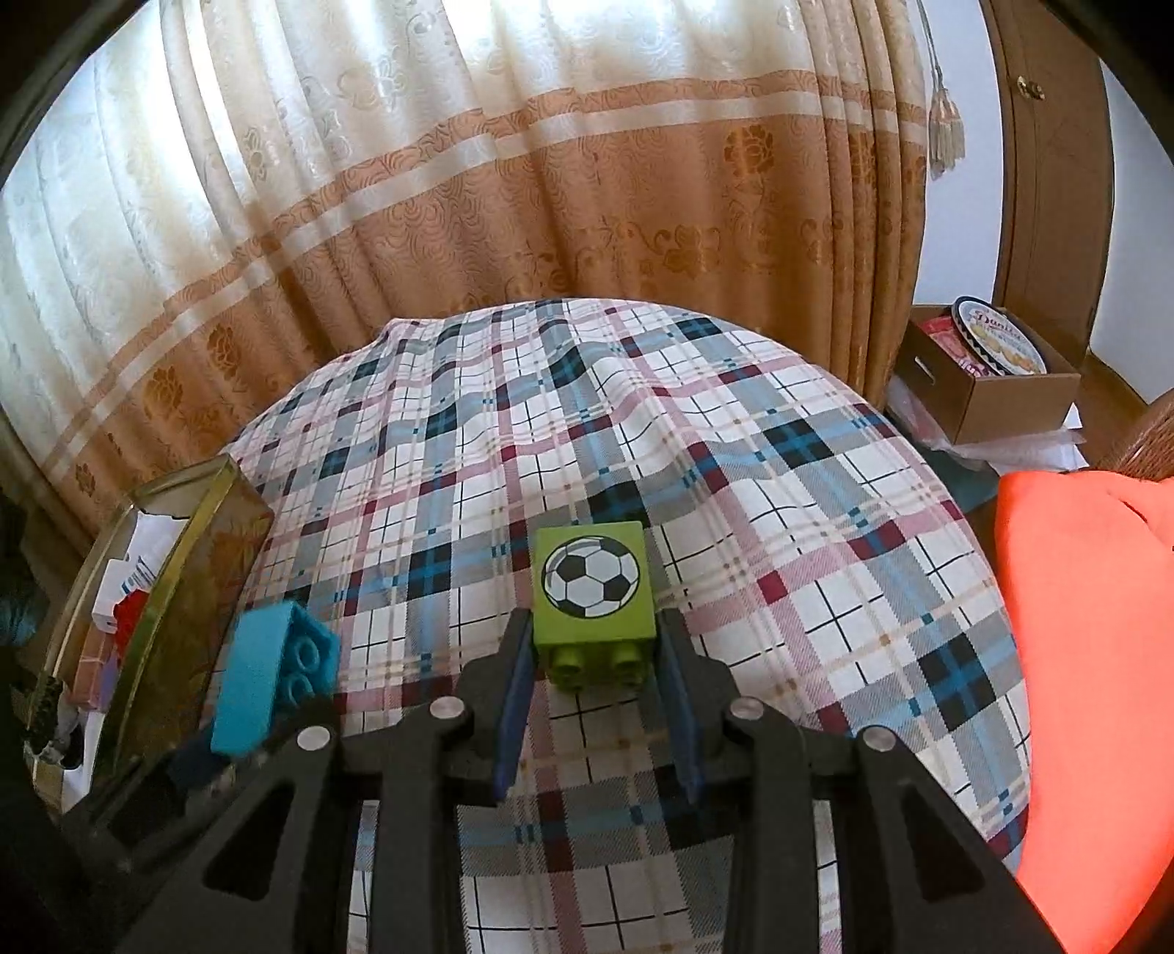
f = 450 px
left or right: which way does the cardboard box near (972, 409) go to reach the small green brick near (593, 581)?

left

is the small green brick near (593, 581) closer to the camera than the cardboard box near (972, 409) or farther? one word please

closer

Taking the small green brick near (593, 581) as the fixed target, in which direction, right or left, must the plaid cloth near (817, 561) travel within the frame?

left

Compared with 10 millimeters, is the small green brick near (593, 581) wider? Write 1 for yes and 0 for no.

1

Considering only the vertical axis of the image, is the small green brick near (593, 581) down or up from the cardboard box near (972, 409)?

down

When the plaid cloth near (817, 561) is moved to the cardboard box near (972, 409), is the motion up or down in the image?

up

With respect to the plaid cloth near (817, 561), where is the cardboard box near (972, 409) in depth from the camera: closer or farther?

farther

